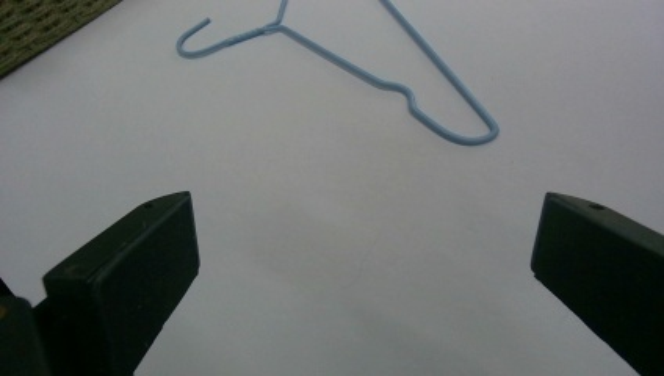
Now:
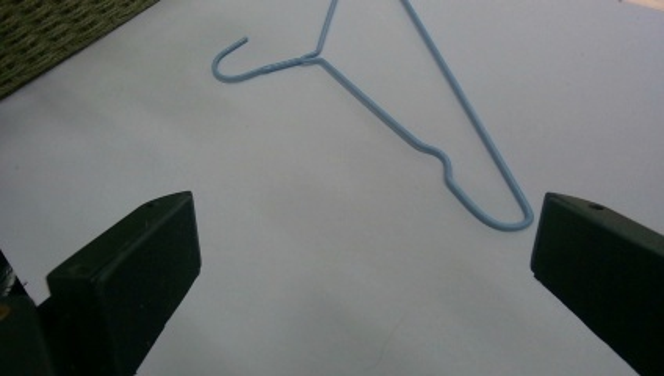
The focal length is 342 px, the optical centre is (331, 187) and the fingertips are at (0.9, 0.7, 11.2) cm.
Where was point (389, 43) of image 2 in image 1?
[347, 5]
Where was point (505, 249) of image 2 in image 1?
[474, 162]
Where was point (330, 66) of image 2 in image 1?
[291, 31]
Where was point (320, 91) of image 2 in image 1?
[283, 54]
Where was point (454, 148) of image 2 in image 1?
[416, 82]
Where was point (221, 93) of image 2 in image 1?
[188, 68]
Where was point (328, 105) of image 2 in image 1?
[291, 64]
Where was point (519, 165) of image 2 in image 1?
[480, 88]
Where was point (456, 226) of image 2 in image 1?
[424, 148]
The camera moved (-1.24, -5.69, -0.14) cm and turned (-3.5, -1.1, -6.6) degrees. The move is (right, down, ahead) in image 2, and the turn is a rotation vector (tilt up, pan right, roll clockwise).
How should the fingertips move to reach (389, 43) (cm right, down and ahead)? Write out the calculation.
Match in image 1: (347, 5)
Lens distortion: small
With the camera's turn undone = (347, 5) rotated by (3.5, 1.1, 6.6) degrees = (377, -19)
Disparity in y = -19 − 43 = -62 px
Pixels from centre = -19 − 187 = -206 px
Depth = (focal length × move down − pixels from centre × move ahead) / disparity = (342 × (-5.69) − (-206) × (-0.14)) / (-62) = (-1945.98 − 28.84) / (-62) = -1974.82 / (-62) = 31.9 cm
Right of the camera ≈ 5.4 cm
Down from the camera ≈ -13.6 cm
Offset = (right, down, depth) − fingertips = (5.4, -13.6, 31.9) − (0.9, 0.7, 11.2) = (4.5, -14.3, 20.7) cm
Between the fingers? no
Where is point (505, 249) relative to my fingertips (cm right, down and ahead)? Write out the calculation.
Match in image 1: (474, 162)
Lens distortion: small
With the camera's turn undone = (474, 162) rotated by (3.5, 1.1, 6.6) degrees = (486, 158)
Disparity in y = 158 − 249 = -91 px
Pixels from centre = 158 − 187 = -29 px
Depth = (focal length × move down − pixels from centre × move ahead) / disparity = (342 × (-5.69) − (-29) × (-0.14)) / (-91) = (-1945.98 − 4.06) / (-91) = -1950.04 / (-91) = 21.4 cm
Right of the camera = (x − centre x) × depth / focal length = (505 − 331) × 21.4 / 342 = 10.9 cm
Down from the camera = (y − centre y) × depth / focal length = (249 − 187) × 21.4 / 342 = 3.9 cm
Offset = (right, down, depth) − fingertips = (10.9, 3.9, 21.4) − (0.9, 0.7, 11.2) = (10.0, 3.2, 10.2) cm
Between the fingers? no
